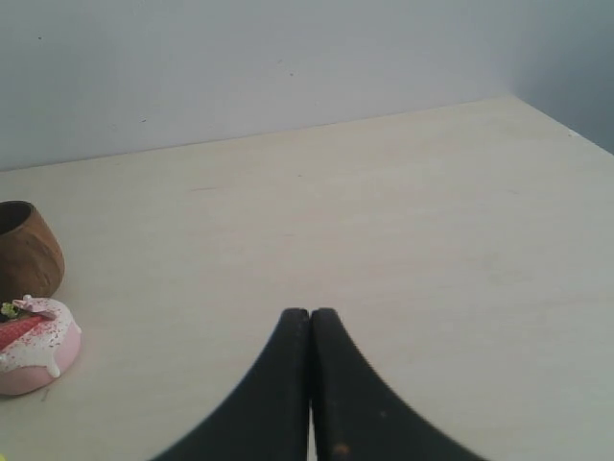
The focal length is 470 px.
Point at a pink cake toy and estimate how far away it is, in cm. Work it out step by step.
Pixel: (39, 330)
Edge pixels: (40, 298), (40, 386)
Apparent size = 386 - 298 = 88 px
Real size ~ 6.2 cm
Depth = focal length * real size / apparent size = 470 * 6.2 / 88 = 33.1 cm
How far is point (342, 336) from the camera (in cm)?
10.0
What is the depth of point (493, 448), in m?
0.270
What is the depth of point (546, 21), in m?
0.646
